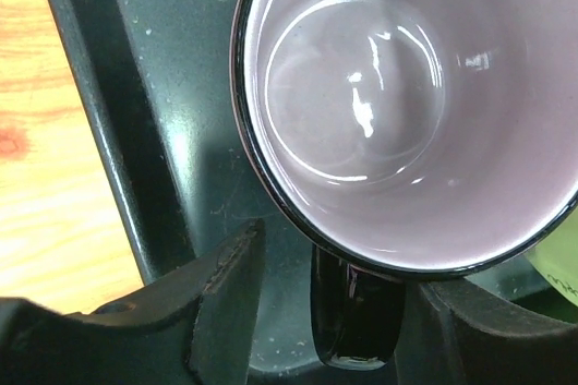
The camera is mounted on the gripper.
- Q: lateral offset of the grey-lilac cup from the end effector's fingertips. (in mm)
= 34 right
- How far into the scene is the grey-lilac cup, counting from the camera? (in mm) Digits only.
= 140
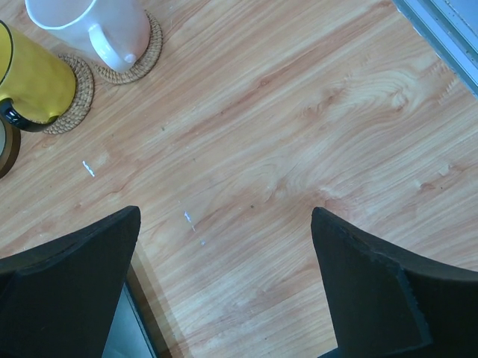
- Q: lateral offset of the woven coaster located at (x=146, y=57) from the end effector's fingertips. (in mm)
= 99 left
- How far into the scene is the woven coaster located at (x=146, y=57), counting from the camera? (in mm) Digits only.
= 339
